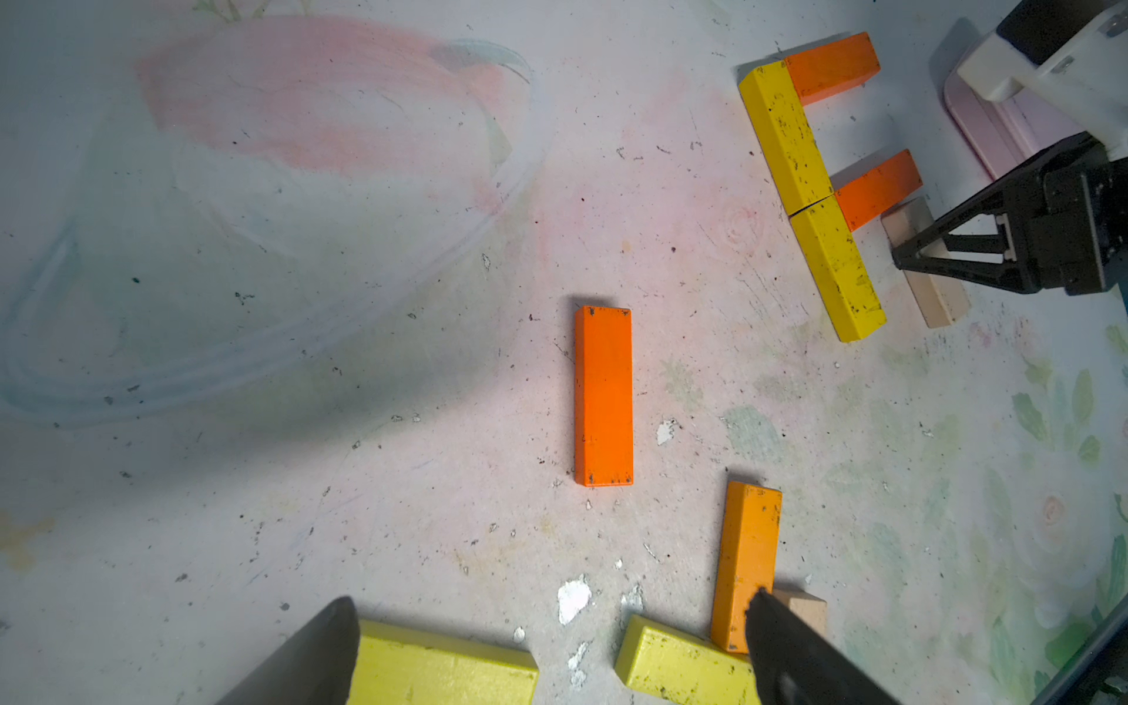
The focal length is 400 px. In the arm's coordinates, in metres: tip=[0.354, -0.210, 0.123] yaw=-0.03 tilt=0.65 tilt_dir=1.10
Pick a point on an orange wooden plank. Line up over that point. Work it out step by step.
Orange wooden plank: at (840, 64)
Where the gripper would land: (486, 505)
Offset right in the image ≈ 0.234 m
Offset up in the image ≈ 0.265 m
Image right, in the arm's axes = (cos(yaw), sin(yaw)) = (cos(-0.03), sin(-0.03)) = (1.000, -0.030)
Image up, in the arm's axes = (-sin(yaw), cos(yaw)) = (0.030, 1.000)
Move = offset right × image right + offset up × image up = 0.234 × (1.000, -0.030) + 0.265 × (0.030, 1.000) = (0.242, 0.258) m
Goal = tip + move = (0.354, -0.210) + (0.242, 0.258) = (0.596, 0.048) m
Distance to move = √(0.242² + 0.258²) = 0.354 m
Lined up to begin with (within 0.02 m)? 0.354 ≥ 0.02, so no
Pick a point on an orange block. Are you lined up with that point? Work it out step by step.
Orange block: at (605, 385)
Where the gripper would land: (486, 505)
Offset right in the image ≈ 0.058 m
Offset up in the image ≈ 0.056 m
Image right, in the arm's axes = (cos(yaw), sin(yaw)) = (cos(-0.03), sin(-0.03)) = (1.000, -0.030)
Image up, in the arm's axes = (-sin(yaw), cos(yaw)) = (0.030, 1.000)
Move = offset right × image right + offset up × image up = 0.058 × (1.000, -0.030) + 0.056 × (0.030, 1.000) = (0.060, 0.054) m
Goal = tip + move = (0.354, -0.210) + (0.060, 0.054) = (0.414, -0.156) m
Distance to move = √(0.060² + 0.054²) = 0.081 m
Lined up (within 0.02 m)? 0.081 ≥ 0.02, so no
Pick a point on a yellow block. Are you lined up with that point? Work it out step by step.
Yellow block: at (773, 106)
Where the gripper would land: (486, 505)
Offset right in the image ≈ 0.175 m
Offset up in the image ≈ 0.225 m
Image right, in the arm's axes = (cos(yaw), sin(yaw)) = (cos(-0.03), sin(-0.03)) = (1.000, -0.030)
Image up, in the arm's axes = (-sin(yaw), cos(yaw)) = (0.030, 1.000)
Move = offset right × image right + offset up × image up = 0.175 × (1.000, -0.030) + 0.225 × (0.030, 1.000) = (0.182, 0.220) m
Goal = tip + move = (0.354, -0.210) + (0.182, 0.220) = (0.536, 0.010) m
Distance to move = √(0.182² + 0.220²) = 0.286 m
Lined up (within 0.02 m)? 0.286 ≥ 0.02, so no
